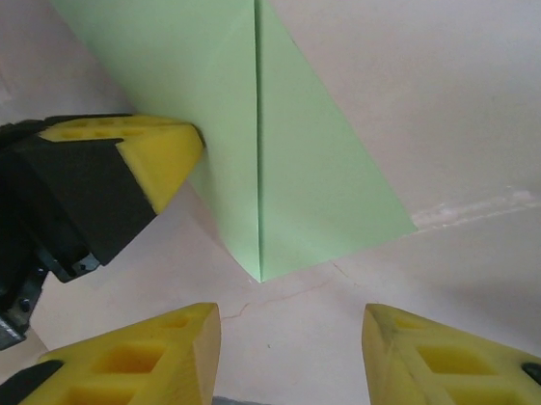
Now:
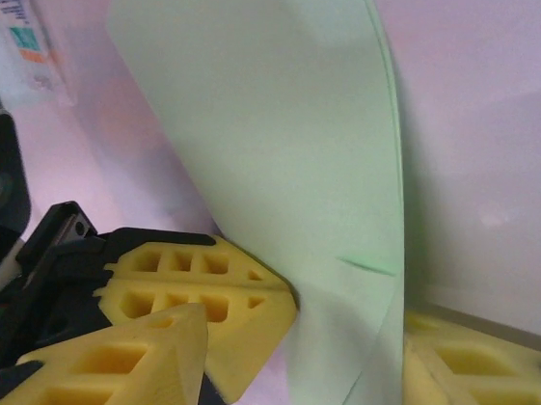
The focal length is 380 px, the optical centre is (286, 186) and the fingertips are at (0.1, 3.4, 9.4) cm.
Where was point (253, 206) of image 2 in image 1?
[154, 70]
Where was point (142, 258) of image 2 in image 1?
[71, 124]
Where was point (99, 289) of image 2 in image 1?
[39, 133]
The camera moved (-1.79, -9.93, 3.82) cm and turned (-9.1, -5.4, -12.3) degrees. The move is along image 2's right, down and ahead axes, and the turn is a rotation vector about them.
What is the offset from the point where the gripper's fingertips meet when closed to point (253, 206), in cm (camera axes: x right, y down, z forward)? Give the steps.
Same point in image 1: (154, 70)
Lens distortion: small
Corrected for the turn = (154, 70) rotated by (9.1, 5.4, 12.3) degrees = (220, -19)
Disparity in y = -19 - 206 = -225 px
Pixels from centre = -19 - 186 = -205 px
Depth = (focal length * move down - pixels from centre * move ahead) / disparity = (380 * (-9.93) - (-205) * 3.82) / (-225) = (-3773.4 - (-783.1)) / (-225) = -2990.3 / (-225) = 13.3 cm
Right of the camera = (x - centre x) * depth / focal length = (253 - 286) * 13.3 / 380 = -1.2 cm
Down from the camera = (y - centre y) * depth / focal length = (206 - 186) * 13.3 / 380 = 0.7 cm
Offset = (right, down, depth) - fingertips = (-1.2, 0.7, 13.3) - (0.1, 3.4, 9.4) = (-1.3, -2.7, 3.9) cm
Is that point where the fingertips would close? no
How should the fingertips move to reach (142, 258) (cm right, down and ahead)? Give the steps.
Same point in image 1: (71, 124)
Lens distortion: small
Corrected for the turn = (71, 124) rotated by (9.1, 5.4, 12.3) degrees = (131, 23)
Disparity in y = 23 - 258 = -235 px
Pixels from centre = 23 - 186 = -163 px
Depth = (focal length * move down - pixels from centre * move ahead) / disparity = (380 * (-9.93) - (-163) * 3.82) / (-235) = (-3773.4 - (-622.66)) / (-235) = -3150.74 / (-235) = 13.4 cm
Right of the camera = (x - centre x) * depth / focal length = (142 - 286) * 13.4 / 380 = -5.1 cm
Down from the camera = (y - centre y) * depth / focal length = (258 - 186) * 13.4 / 380 = 2.5 cm
Offset = (right, down, depth) - fingertips = (-5.1, 2.5, 13.4) - (0.1, 3.4, 9.4) = (-5.2, -0.9, 4.0) cm
Is that point where the fingertips would close? no
